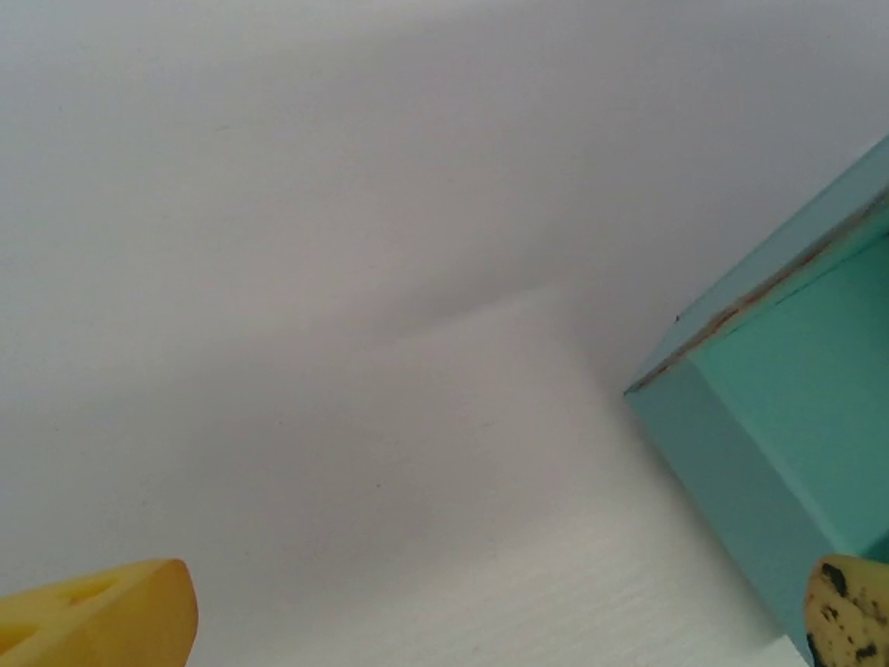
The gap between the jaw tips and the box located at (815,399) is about 0.16 meters.
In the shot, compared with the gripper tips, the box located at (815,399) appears higher.
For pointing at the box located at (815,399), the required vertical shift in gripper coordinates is down.
